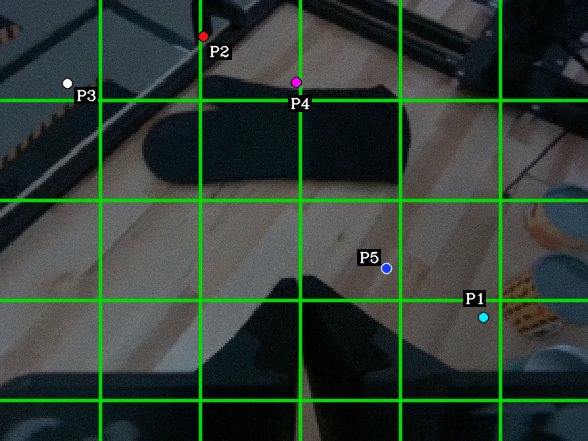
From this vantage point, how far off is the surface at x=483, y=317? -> 15.3 inches
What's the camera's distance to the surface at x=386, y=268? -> 17.9 inches
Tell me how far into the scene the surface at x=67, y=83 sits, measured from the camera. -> 68.1 inches
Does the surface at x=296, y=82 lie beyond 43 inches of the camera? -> no
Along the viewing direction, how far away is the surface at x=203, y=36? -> 25.6 inches
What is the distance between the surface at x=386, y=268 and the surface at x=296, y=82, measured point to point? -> 11.9 inches
